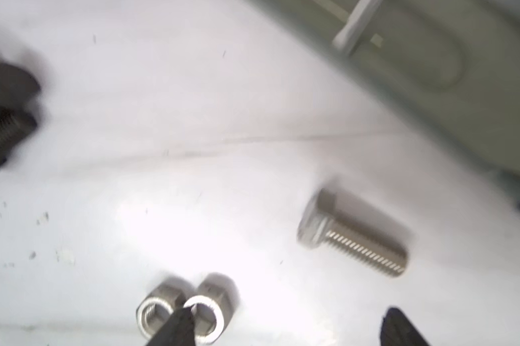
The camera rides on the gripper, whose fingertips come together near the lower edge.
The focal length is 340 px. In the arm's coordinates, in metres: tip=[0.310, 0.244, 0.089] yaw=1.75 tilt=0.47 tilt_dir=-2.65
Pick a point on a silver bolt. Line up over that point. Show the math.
Silver bolt: pixel (325, 228)
Going straight down, the gripper lands at: (313, 246)
Gap right in the picture ≈ 0.007 m
Gap up in the picture ≈ 0.014 m
Picture right, in the arm's axes = (cos(yaw), sin(yaw)) = (cos(1.75), sin(1.75)) = (-0.178, 0.984)
Picture up, in the arm's axes = (-sin(yaw), cos(yaw)) = (-0.984, -0.178)
Move = gap right * picture right + gap up * picture up = 0.007 * (-0.178, 0.984) + 0.014 * (-0.984, -0.178) = (-0.015, 0.004) m
Target = tip + move = (0.310, 0.244) + (-0.015, 0.004) = (0.295, 0.248) m
Length of the move = sqrt((-0.015)^2 + 0.004^2) = 0.016 m
Already lined up (within 0.02 m)? 0.016 < 0.02, so yes
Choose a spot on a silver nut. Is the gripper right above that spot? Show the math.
Silver nut: pixel (165, 298)
Going straight down, the gripper lands at: (313, 246)
Gap right in the picture ≈ -0.079 m
Gap up in the picture ≈ -0.029 m
Picture right, in the arm's axes = (cos(yaw), sin(yaw)) = (cos(1.75), sin(1.75)) = (-0.178, 0.984)
Picture up, in the arm's axes = (-sin(yaw), cos(yaw)) = (-0.984, -0.178)
Move = gap right * picture right + gap up * picture up = -0.079 * (-0.178, 0.984) + (-0.029) * (-0.984, -0.178) = (0.043, -0.073) m
Target = tip + move = (0.310, 0.244) + (0.043, -0.073) = (0.353, 0.171) m
Length of the move = sqrt(0.043^2 + (-0.073)^2) = 0.085 m
Lined up (within 0.02 m)? 0.085 >= 0.02, so no
